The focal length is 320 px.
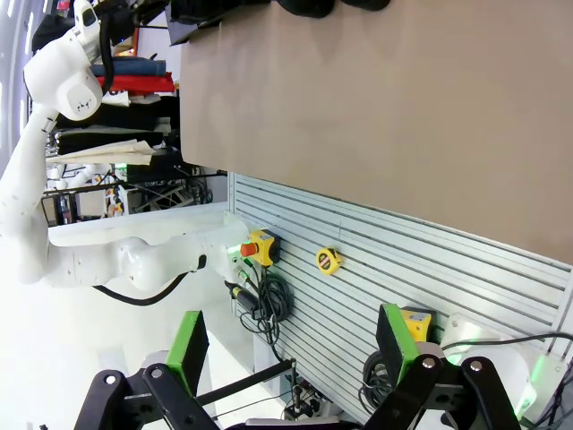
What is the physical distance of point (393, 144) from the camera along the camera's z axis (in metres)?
0.415

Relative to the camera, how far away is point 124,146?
5.537 feet

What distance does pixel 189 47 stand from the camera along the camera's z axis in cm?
88.5

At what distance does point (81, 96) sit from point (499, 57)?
0.640 m

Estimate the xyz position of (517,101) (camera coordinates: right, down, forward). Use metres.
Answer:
(0.247, -0.128, 0.271)

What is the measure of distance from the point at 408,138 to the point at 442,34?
0.475ft

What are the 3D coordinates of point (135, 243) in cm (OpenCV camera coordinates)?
(-41.7, 6.2, 83.0)

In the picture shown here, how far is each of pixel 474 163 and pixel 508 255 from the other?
20.0 cm

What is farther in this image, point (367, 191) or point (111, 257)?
point (111, 257)

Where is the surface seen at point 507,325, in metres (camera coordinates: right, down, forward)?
(0.359, 0.171, 0.427)

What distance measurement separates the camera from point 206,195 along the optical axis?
328.7cm

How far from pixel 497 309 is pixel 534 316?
7.0 cm

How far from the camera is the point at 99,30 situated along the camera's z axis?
42.3 centimetres

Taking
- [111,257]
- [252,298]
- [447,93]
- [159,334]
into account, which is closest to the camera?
[447,93]

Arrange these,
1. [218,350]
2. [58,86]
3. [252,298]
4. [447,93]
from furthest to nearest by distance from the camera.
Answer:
[218,350] > [252,298] > [58,86] > [447,93]

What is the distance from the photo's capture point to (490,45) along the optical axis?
0.909 feet

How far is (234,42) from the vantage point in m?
0.682

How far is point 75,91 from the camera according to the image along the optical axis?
0.462m

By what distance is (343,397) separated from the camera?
31.07 inches

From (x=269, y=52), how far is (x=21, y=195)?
1.905 ft

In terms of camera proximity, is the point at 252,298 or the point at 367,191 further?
the point at 252,298

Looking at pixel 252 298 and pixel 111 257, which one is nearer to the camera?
pixel 111 257

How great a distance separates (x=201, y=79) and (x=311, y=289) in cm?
65.5
